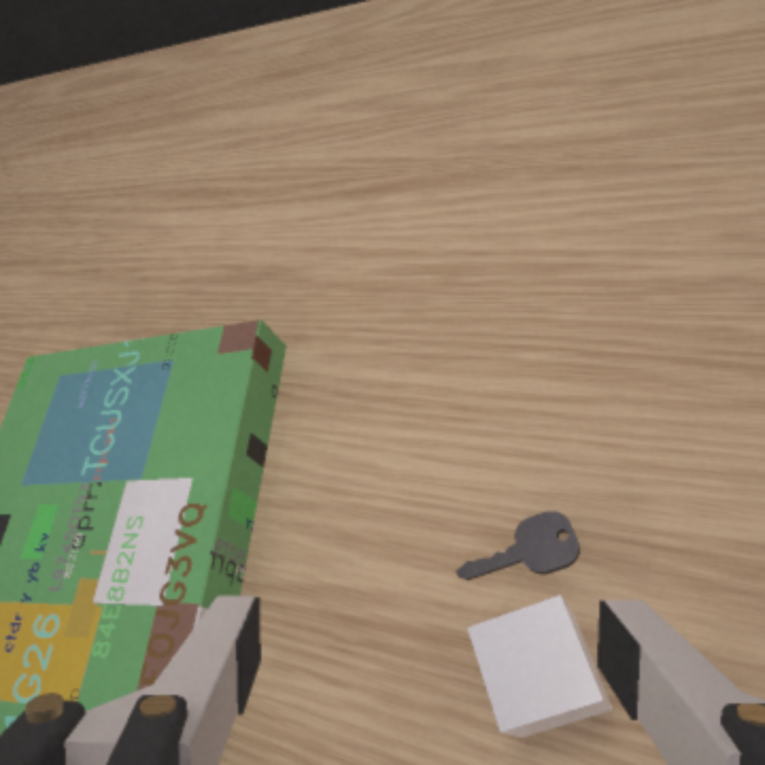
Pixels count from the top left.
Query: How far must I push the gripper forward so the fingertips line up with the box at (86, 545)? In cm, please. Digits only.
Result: 15.1
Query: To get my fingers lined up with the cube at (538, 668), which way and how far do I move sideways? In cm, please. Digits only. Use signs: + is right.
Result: 3.6
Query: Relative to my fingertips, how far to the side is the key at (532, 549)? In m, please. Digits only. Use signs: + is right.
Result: 0.044
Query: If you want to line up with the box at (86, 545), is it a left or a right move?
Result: left
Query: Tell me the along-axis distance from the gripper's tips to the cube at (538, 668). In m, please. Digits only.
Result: 0.058
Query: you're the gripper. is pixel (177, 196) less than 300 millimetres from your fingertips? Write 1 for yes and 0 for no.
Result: 0
